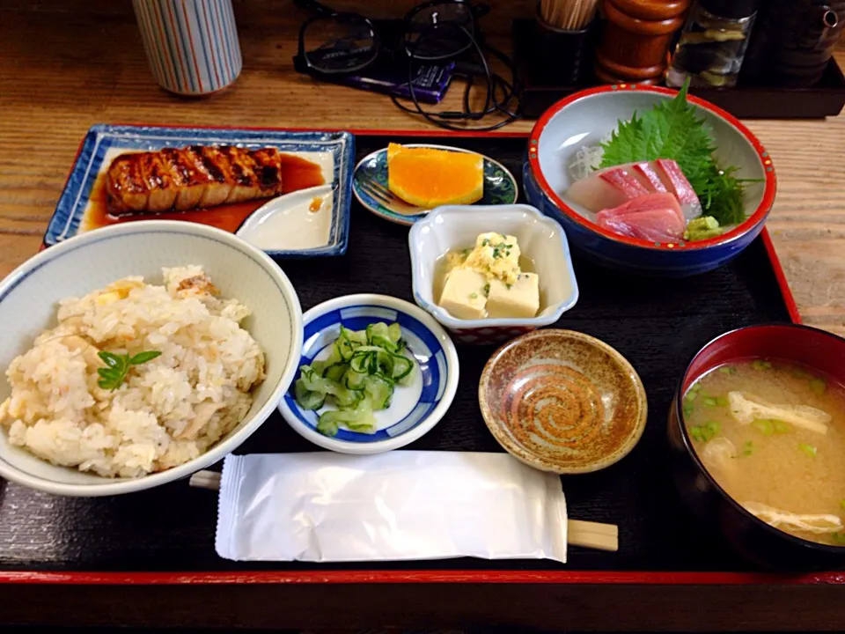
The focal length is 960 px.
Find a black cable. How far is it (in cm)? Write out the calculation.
Location: (470, 82)
Edges: (391, 98), (514, 88)
Size in the image = √((514 - 391)² + (98 - 88)²) = 123 px
True size ≈ 9.2 cm
Distance = focal length · true size / size in the image = 960 · 9.2 / 123 = 71.8 cm
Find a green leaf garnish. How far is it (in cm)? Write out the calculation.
Location: (682, 149)
Edges: (631, 117), (744, 209)
Size in the image = √((744 - 631)² + (209 - 117)²) = 146 px
True size ≈ 9.0 cm
Distance = focal length · true size / size in the image = 960 · 9.0 / 146 = 59.2 cm
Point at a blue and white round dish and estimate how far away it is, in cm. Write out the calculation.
Location: (404, 400)
Edges: (282, 398), (457, 366)
Size in the image = √((457 - 282)² + (398 - 366)²) = 178 px
True size ≈ 9.3 cm
Distance = focal length · true size / size in the image = 960 · 9.3 / 178 = 50.2 cm
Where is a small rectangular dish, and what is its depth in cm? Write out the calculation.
Location: (229, 217)
Edges: (68, 177), (350, 187)
Size in the image = √((350 - 68)² + (187 - 177)²) = 282 px
True size ≈ 17.6 cm
Distance = focal length · true size / size in the image = 960 · 17.6 / 282 = 59.9 cm
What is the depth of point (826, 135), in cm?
70.4
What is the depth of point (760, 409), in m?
0.473
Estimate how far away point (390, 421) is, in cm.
48.7
